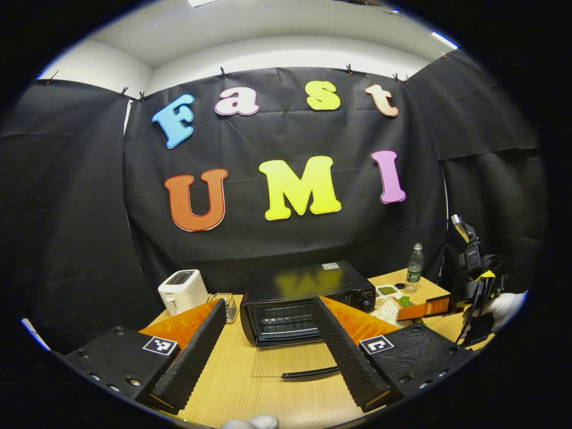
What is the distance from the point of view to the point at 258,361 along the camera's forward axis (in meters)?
0.33

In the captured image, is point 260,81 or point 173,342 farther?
point 260,81

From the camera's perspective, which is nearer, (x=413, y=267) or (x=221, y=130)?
(x=413, y=267)

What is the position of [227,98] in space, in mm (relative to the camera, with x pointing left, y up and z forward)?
(264, 638, 723)

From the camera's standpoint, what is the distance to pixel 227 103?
0.73m

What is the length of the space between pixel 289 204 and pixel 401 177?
57.6 centimetres

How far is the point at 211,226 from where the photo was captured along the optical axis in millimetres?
730

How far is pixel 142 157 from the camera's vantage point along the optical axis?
690 millimetres

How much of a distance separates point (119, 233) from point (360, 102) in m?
1.35

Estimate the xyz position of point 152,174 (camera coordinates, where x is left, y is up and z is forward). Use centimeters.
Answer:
(61.1, 21.4, 70.1)

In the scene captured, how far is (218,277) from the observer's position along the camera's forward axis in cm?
72.9

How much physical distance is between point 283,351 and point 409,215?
0.85 m

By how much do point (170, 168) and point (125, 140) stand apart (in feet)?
1.34

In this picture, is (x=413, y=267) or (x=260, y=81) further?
(x=260, y=81)

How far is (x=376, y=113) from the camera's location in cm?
77.0

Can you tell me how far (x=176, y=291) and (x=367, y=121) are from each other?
1.12 m

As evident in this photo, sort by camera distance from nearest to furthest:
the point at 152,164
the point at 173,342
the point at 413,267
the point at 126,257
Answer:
1. the point at 173,342
2. the point at 413,267
3. the point at 126,257
4. the point at 152,164

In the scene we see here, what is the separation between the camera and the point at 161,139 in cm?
70.0

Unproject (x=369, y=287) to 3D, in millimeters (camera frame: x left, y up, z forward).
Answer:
(-192, -184, 370)

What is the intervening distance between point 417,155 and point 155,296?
160.4 cm

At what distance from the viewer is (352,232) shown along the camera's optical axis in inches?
30.35

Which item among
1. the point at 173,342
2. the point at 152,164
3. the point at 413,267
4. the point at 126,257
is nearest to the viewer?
the point at 173,342

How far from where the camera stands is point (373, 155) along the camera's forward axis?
0.76 metres
